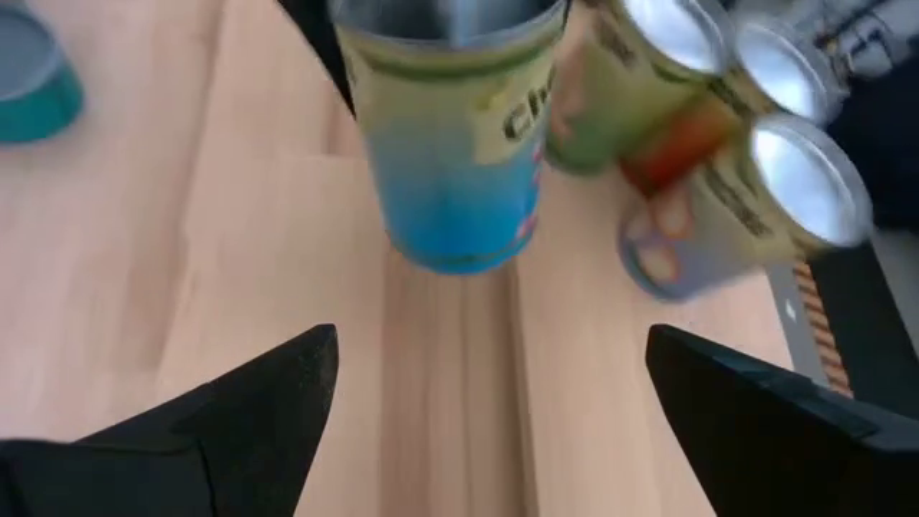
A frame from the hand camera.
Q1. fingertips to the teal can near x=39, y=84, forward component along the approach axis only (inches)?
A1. 5.8

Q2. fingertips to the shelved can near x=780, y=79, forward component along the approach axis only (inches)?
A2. 6.2

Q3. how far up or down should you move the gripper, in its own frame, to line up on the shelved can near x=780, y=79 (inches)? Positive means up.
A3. 2.4

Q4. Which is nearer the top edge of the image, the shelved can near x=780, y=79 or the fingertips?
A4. the shelved can near x=780, y=79

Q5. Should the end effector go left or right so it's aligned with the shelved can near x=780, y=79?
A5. right

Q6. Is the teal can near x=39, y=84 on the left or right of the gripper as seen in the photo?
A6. left

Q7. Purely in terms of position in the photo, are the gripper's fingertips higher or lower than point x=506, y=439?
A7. higher

